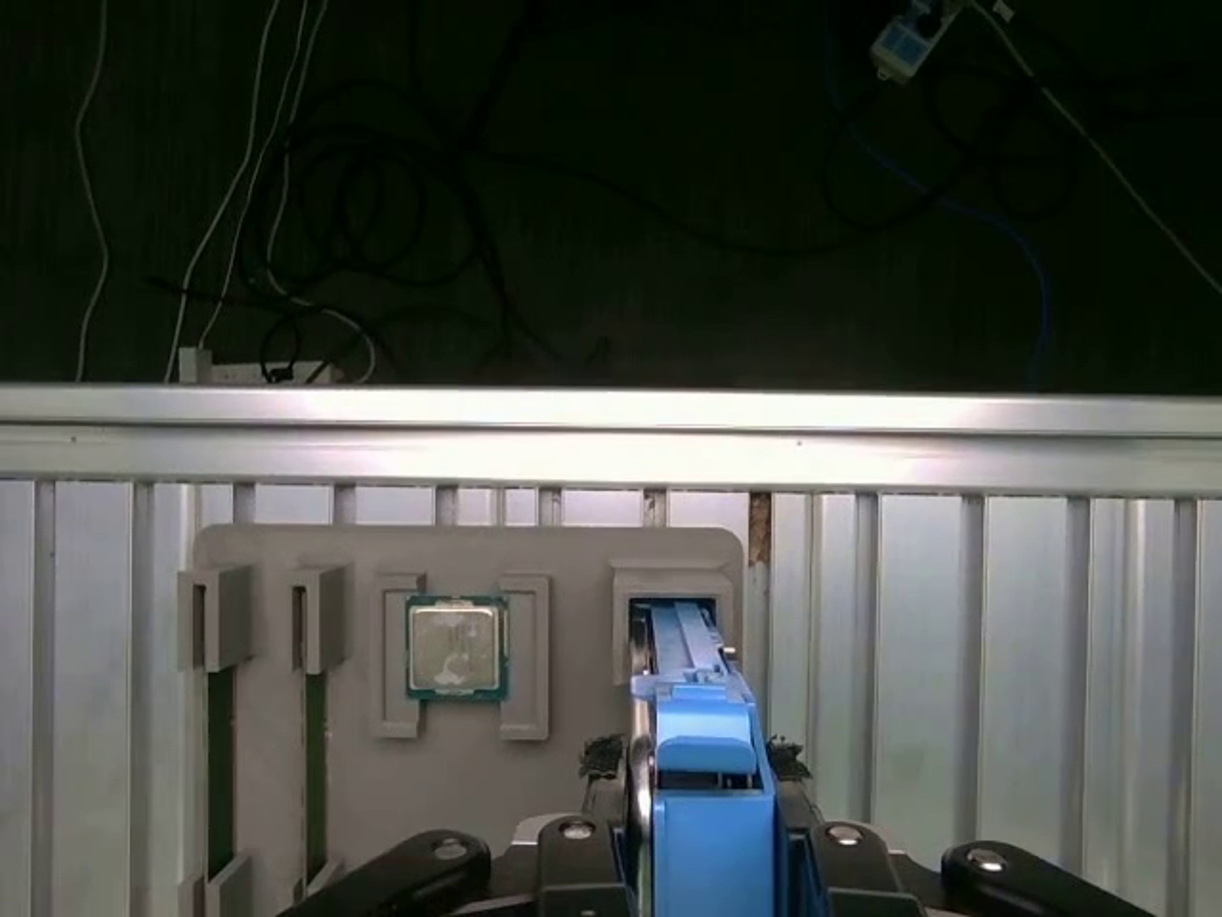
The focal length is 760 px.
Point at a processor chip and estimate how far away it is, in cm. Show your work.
Pixel: (457, 644)
Edges: (455, 699), (458, 597)
Size in pixels = √((458 − 455)² + (699 − 597)²) = 102 px
Physical size ≈ 3.7 cm
Depth = focal length × physical size / size in pixels = 760 × 3.7 / 102 = 27.6 cm
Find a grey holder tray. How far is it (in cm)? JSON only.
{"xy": [573, 554], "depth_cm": 28.0}
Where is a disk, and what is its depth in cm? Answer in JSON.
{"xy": [701, 755], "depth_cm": 13.4}
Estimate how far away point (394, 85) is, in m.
1.127
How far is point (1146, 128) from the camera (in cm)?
109.0
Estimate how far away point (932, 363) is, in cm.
111.1
